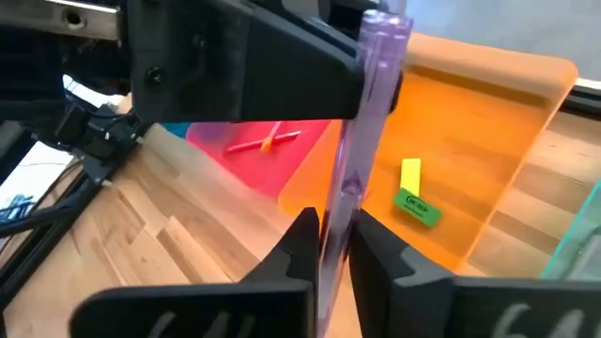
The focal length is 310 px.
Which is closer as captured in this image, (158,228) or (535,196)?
(535,196)

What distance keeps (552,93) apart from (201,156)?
1.574 ft

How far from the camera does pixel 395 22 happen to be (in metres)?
0.071

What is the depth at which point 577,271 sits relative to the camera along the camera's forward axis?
0.252 meters

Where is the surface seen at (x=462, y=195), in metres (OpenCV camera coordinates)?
(0.163, 0.027, 0.318)

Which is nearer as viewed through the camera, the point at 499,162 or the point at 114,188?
the point at 499,162

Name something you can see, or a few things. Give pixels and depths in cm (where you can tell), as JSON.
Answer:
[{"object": "green eraser", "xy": [418, 207], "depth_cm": 31.9}, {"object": "yellow eraser", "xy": [410, 176], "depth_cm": 34.2}, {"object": "clear purple stick", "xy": [352, 141]}]

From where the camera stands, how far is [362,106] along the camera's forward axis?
80 mm

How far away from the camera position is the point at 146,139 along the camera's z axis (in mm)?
614

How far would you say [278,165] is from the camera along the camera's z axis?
1.432 feet

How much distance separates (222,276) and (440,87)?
372mm

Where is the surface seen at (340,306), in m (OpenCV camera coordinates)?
(0.036, 0.146, 0.324)

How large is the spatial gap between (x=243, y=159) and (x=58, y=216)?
40.7cm

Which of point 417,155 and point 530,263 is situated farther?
point 417,155

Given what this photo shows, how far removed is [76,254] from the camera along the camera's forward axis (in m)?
0.552

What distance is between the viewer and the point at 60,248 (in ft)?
1.907

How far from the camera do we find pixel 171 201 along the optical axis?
19.83 inches

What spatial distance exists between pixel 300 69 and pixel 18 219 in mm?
701
